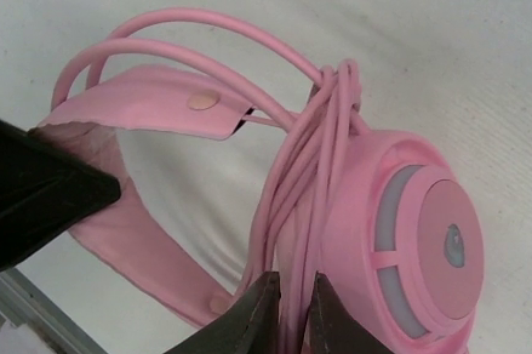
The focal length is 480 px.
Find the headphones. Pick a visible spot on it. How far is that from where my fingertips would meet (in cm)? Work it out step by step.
Where the fingertips would meet: at (294, 283), depth ~ 14.9 cm
Headphones: at (364, 207), depth ~ 15.6 cm
Ahead = object depth - fingertip depth = 15.6 - 14.9 = 0.7 cm
Right of the fingertips ~ 2.3 cm
Down from the fingertips ~ -2.4 cm
Distance = sqrt(ahead**2 + right**2 + down**2) = sqrt(0.7**2 + 2.3**2 + (-2.4)**2) = 3.4 cm
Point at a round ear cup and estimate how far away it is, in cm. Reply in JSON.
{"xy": [401, 241], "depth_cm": 16.8}
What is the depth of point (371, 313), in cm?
15.6
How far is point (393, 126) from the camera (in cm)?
29.1
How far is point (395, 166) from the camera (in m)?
0.176
